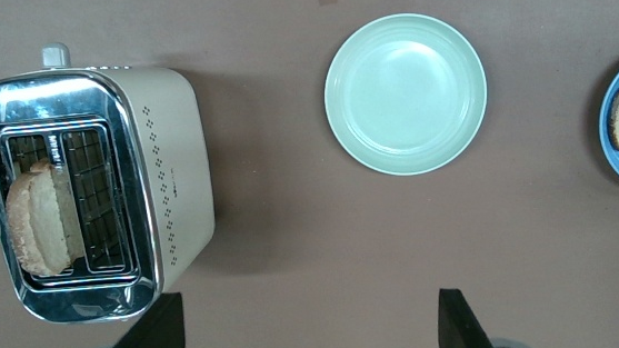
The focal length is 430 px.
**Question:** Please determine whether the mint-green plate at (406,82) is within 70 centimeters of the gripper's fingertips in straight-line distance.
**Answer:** yes

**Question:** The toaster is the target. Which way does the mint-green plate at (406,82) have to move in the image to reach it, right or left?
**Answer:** left

